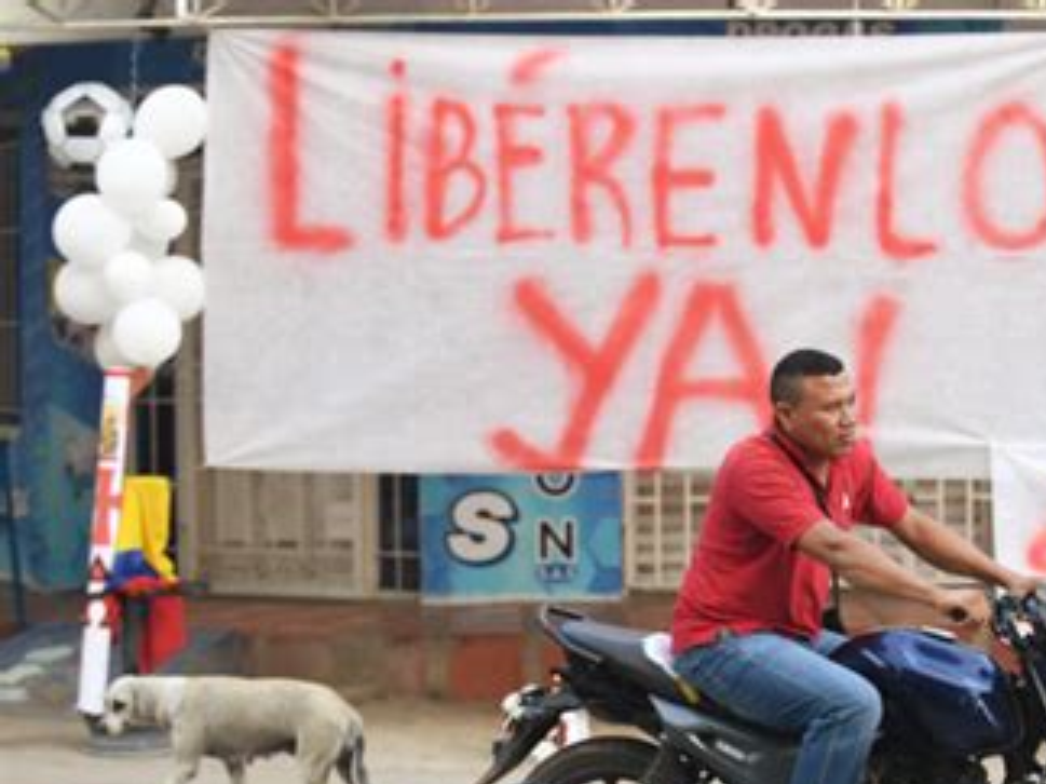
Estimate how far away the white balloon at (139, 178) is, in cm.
882.8
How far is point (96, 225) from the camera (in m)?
8.898
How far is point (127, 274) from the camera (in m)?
8.930
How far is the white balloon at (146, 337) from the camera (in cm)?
896.9
